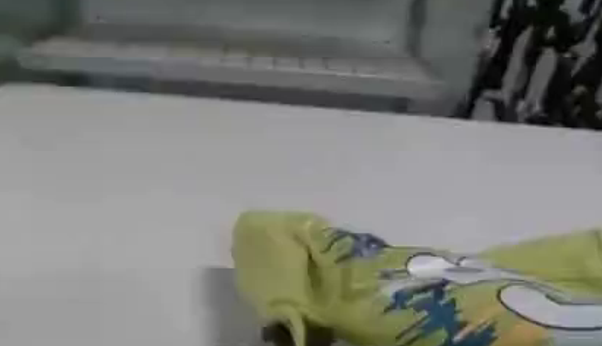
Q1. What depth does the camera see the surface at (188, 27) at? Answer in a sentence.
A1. The image puts the surface at (188, 27) at a depth of 1359 mm.

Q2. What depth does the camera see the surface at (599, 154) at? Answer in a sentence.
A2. The image puts the surface at (599, 154) at a depth of 574 mm.

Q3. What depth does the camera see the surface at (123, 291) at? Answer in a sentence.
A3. The image puts the surface at (123, 291) at a depth of 272 mm.

